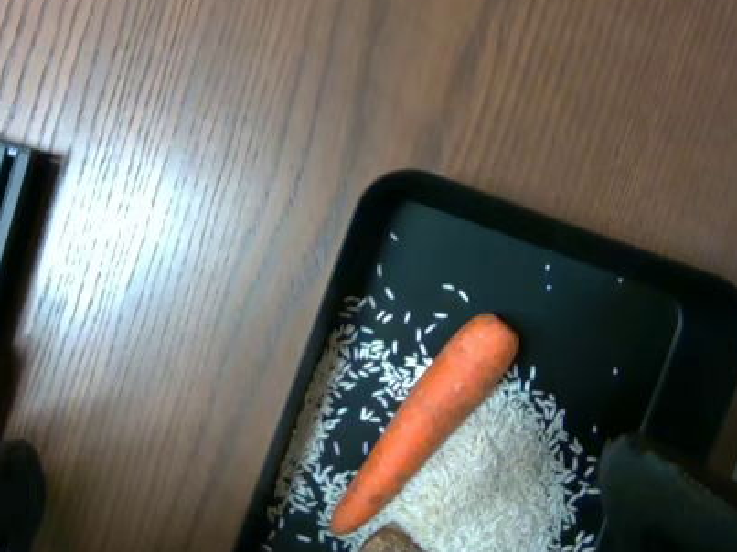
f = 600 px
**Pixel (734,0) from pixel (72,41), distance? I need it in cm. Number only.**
34.1

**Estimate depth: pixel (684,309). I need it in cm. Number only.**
31.0

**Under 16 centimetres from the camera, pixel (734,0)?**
No.

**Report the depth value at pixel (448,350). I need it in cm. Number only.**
29.1

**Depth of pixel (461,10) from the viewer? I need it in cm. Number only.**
30.4

